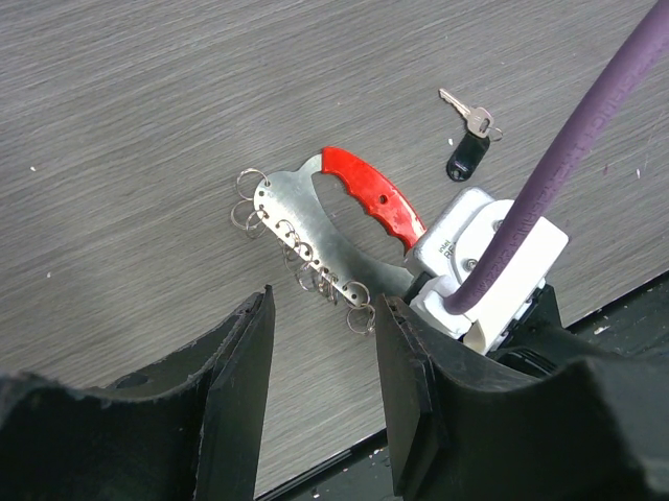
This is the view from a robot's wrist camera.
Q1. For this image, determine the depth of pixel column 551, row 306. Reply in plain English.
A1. Its depth is about 0.213 m.

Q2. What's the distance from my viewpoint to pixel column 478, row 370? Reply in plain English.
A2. Approximately 0.076 m.

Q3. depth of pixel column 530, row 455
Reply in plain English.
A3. Looks like 0.047 m.

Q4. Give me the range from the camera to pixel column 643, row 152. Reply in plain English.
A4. Around 0.368 m.

